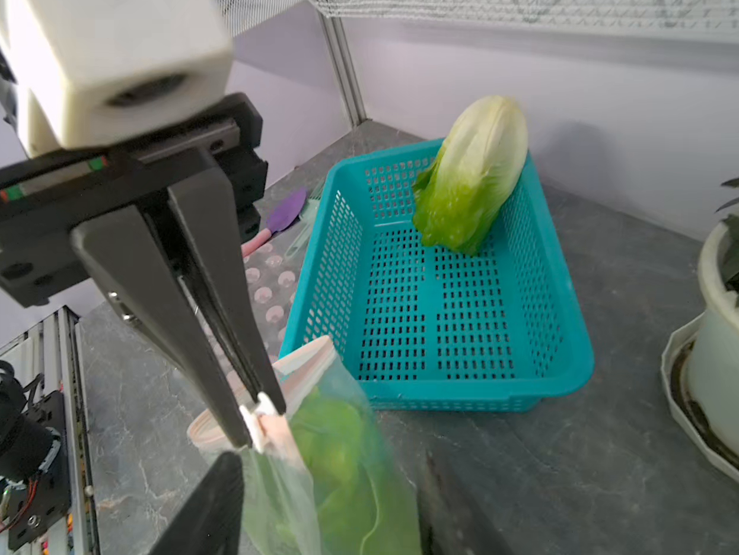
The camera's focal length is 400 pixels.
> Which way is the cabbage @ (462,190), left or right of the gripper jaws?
Right.
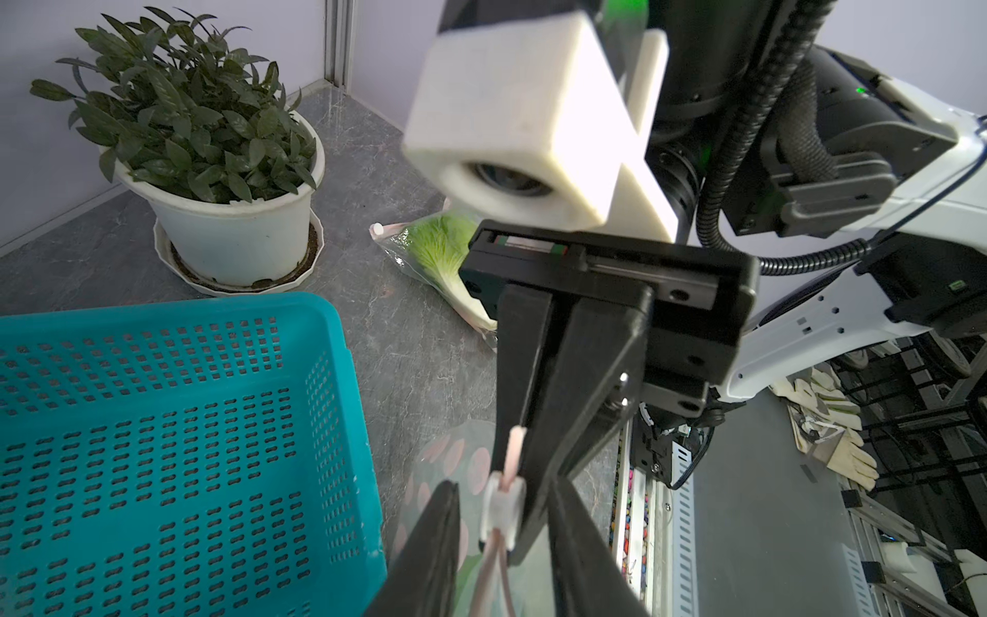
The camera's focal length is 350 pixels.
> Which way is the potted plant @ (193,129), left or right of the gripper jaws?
Left.
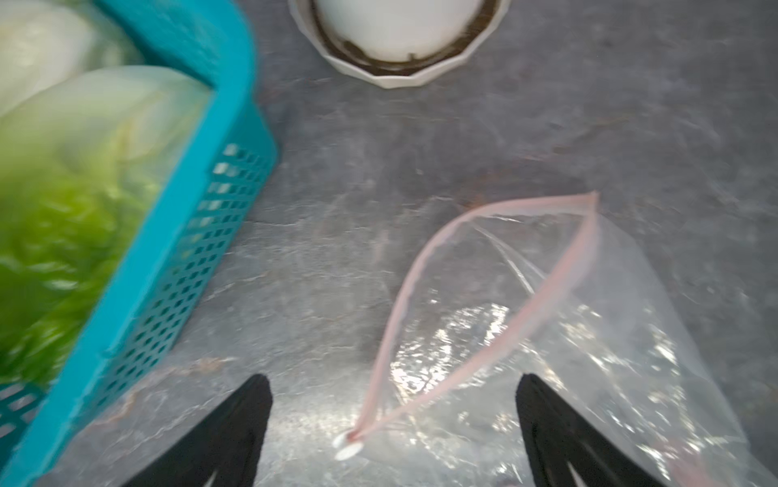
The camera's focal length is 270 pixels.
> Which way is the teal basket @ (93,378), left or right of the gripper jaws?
Left.
